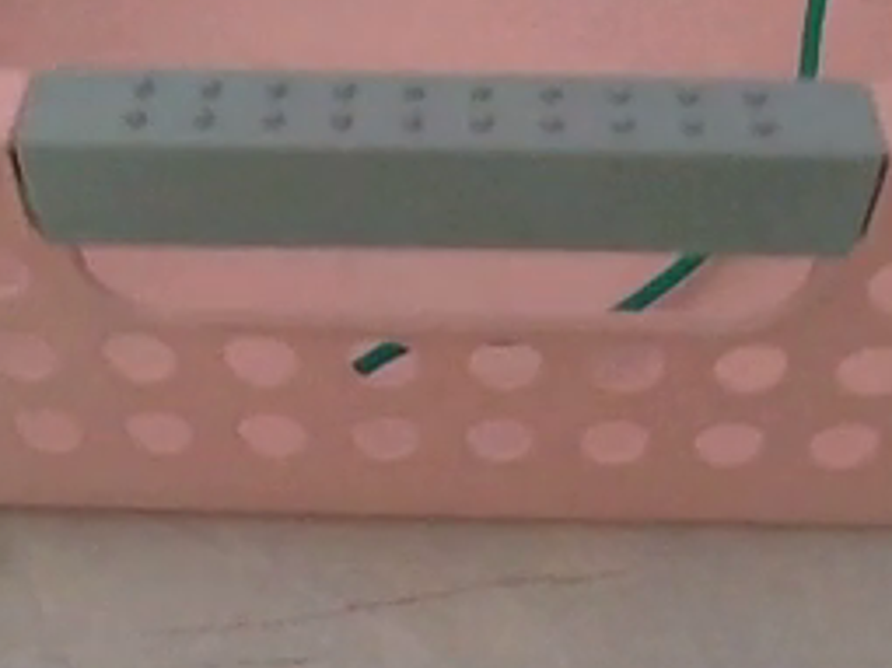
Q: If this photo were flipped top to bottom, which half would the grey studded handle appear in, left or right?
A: left
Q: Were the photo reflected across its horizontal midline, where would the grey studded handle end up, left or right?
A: left
